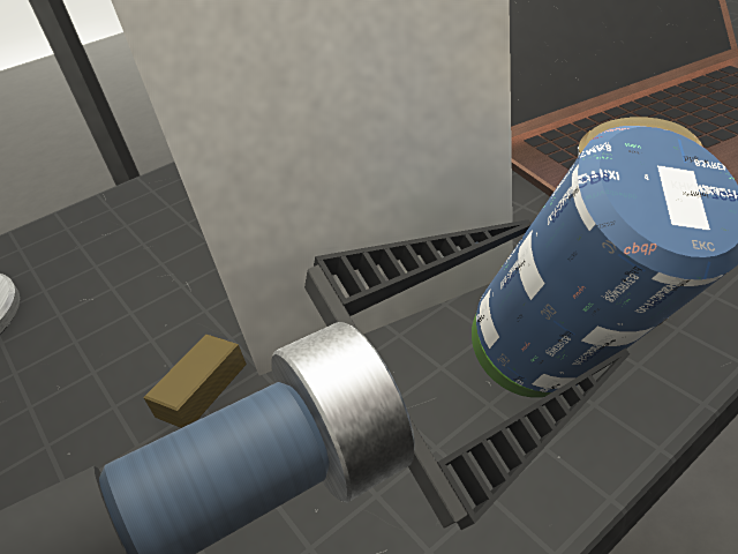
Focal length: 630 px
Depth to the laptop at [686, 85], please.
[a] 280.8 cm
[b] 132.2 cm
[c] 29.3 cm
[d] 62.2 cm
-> d
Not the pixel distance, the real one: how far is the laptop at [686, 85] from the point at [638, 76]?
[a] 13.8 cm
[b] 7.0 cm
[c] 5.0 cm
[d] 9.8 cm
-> c
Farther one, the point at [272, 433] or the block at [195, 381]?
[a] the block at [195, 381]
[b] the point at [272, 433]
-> a
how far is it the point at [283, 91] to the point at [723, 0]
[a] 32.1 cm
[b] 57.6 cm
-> b
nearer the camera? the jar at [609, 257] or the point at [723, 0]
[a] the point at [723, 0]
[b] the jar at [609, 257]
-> b
